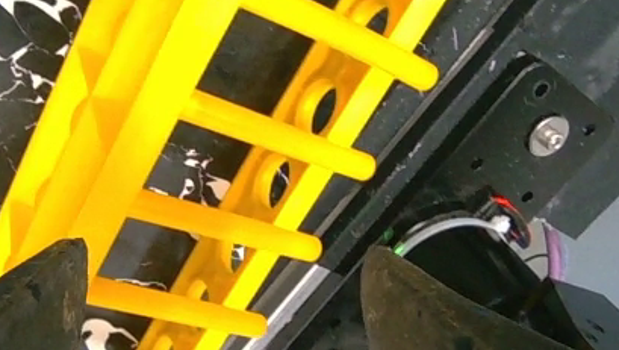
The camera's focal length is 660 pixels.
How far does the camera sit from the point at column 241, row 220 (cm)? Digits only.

19.3

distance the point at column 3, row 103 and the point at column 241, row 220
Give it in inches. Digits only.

3.6

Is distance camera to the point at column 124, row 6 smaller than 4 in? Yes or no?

no

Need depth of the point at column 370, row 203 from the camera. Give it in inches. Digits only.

11.9

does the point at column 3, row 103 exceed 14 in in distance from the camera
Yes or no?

no

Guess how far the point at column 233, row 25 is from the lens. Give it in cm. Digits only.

22.5

